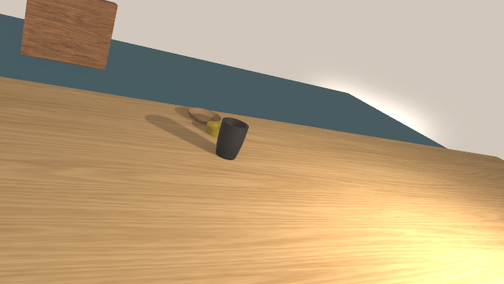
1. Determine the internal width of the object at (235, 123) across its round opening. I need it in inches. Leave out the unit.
1.9
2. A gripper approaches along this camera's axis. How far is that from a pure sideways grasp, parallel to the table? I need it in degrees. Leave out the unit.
19
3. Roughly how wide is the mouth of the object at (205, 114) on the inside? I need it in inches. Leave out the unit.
3.3
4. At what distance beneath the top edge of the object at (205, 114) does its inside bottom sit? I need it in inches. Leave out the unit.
0.5
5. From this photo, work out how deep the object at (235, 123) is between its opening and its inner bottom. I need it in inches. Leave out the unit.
2.7
